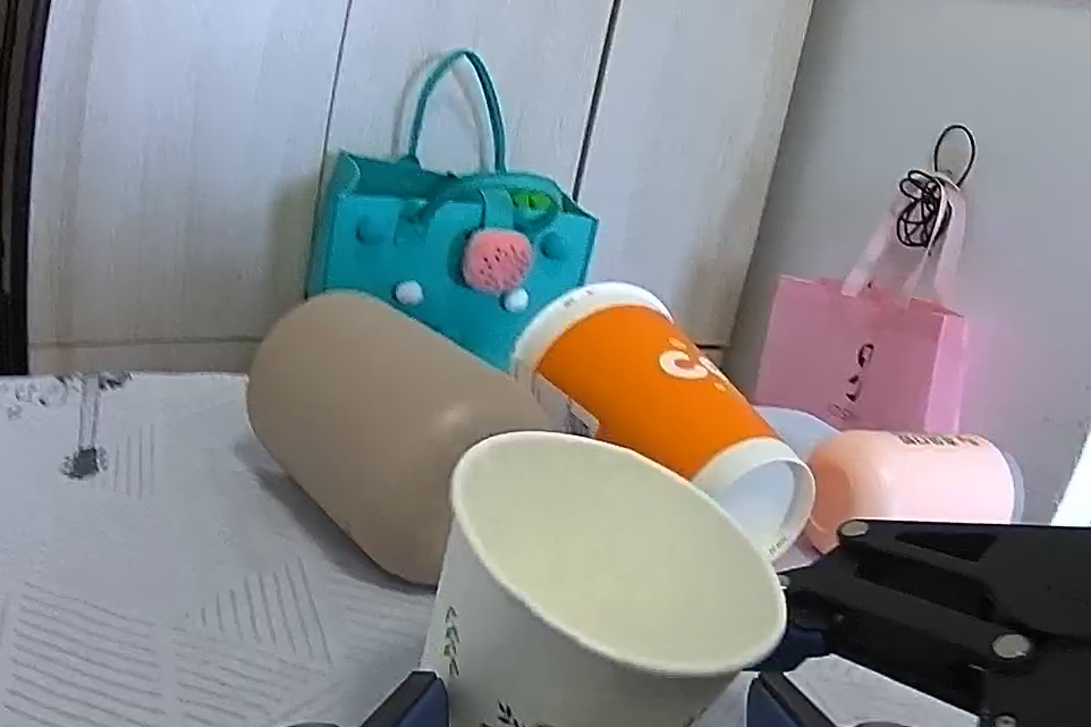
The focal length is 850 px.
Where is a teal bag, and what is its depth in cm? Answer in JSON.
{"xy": [468, 254], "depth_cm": 81.6}
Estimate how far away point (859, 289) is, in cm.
103.7
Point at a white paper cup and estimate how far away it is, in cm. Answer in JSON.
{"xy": [601, 602], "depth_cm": 17.2}
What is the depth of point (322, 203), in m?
0.863
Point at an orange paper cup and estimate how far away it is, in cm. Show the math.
Pixel: (601, 356)
Endpoints: (554, 302), (781, 551)
Size in the image = sqrt((781 - 554)^2 + (551 - 302)^2) = 337 px
Real size ≈ 14.8 cm
Depth = focal length * real size / size in the image = 850 * 14.8 / 337 = 37.3 cm
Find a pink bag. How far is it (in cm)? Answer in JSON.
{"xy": [872, 346], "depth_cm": 101.4}
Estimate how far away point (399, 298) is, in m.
0.831
